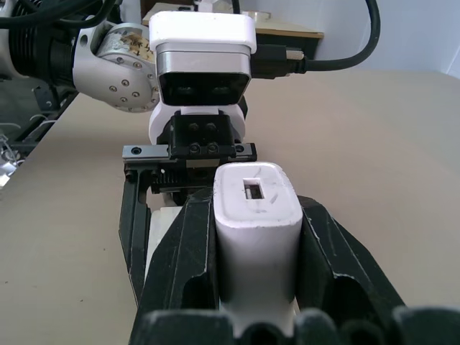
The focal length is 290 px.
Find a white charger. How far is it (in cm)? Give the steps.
Location: (257, 210)
Edge pixels: (220, 250), (297, 248)
Size in the image = sqrt((297 - 220)^2 + (250 - 248)^2) = 77 px
Physical size: about 1.9 cm
Distance from the camera = focal length * physical size / size in the image = 290 * 1.9 / 77 = 7.2 cm
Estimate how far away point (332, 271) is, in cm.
5.9
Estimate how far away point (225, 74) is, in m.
0.126
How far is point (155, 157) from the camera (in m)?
0.165
